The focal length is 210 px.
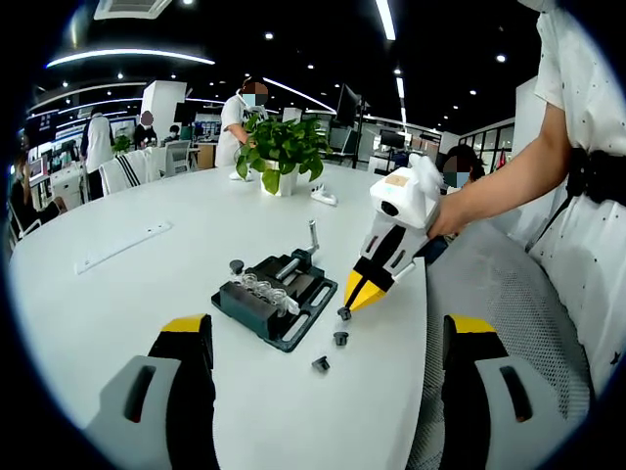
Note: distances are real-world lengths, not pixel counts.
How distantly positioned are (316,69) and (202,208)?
472.1 cm

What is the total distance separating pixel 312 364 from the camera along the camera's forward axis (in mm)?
191

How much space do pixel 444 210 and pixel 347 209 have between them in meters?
0.481

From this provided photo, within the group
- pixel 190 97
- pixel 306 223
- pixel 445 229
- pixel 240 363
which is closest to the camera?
pixel 240 363

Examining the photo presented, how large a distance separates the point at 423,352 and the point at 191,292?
0.342 meters

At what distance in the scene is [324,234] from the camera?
0.501m

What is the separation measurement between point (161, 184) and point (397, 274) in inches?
39.44

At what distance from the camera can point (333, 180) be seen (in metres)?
1.150

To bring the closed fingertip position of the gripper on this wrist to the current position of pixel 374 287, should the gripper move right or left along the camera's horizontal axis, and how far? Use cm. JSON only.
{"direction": "right", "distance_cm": 5.9}

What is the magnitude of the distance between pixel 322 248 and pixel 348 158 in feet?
5.472

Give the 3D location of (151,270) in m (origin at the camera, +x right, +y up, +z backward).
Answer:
(-0.305, -0.074, -0.266)

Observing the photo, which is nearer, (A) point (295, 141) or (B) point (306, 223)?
(B) point (306, 223)

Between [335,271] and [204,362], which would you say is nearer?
[204,362]

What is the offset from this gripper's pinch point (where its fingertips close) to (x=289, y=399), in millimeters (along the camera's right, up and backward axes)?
(-37, -110, -35)

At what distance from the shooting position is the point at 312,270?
321 millimetres

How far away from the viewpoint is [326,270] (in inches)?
14.43

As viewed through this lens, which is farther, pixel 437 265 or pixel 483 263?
pixel 437 265

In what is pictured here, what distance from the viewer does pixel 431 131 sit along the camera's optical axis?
15.738ft

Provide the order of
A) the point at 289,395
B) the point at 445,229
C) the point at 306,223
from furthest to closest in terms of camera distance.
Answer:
1. the point at 306,223
2. the point at 445,229
3. the point at 289,395

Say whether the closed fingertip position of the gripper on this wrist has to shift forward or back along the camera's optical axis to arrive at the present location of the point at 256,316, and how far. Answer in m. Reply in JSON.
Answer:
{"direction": "forward", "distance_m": 0.087}

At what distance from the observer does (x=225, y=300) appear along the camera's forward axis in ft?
0.735

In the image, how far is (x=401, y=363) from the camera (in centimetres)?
20.0

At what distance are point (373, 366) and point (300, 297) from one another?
13.1 cm

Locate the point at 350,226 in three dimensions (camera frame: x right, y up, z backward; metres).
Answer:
(0.078, 0.007, -0.571)

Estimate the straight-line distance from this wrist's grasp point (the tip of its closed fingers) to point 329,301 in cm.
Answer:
18.5

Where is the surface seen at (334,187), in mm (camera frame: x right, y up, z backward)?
(56, 204, -997)

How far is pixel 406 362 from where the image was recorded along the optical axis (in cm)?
20.1
